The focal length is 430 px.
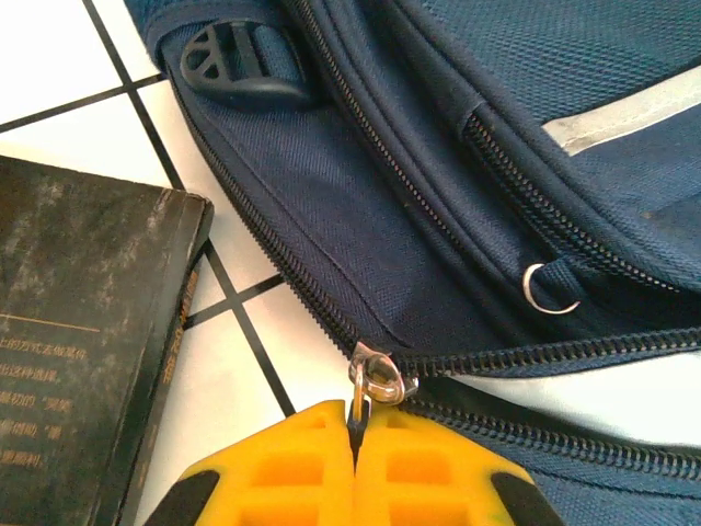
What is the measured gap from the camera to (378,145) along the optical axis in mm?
107

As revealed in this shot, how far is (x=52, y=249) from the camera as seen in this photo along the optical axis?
13.6cm

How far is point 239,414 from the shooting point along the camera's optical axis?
0.465 ft

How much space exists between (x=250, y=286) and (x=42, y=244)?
66mm

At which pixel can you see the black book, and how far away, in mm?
(88, 351), 128 mm

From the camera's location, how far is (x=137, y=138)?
0.551 feet

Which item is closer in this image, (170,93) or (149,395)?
(149,395)

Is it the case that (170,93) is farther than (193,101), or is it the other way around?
(170,93)

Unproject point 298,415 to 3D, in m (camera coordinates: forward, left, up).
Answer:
(0.084, 0.010, -0.029)

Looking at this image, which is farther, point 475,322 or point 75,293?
point 75,293

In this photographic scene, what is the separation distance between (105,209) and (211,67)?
0.060m

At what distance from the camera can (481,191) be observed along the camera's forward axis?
0.100 metres

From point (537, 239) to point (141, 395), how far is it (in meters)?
0.117

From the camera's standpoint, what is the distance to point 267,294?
0.510 feet

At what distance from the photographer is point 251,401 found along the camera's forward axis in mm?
143

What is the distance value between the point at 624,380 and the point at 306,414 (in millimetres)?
59

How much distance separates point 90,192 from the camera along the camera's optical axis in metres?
0.144

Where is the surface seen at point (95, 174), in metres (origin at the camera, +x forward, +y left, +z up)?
(0.146, 0.086, 0.031)
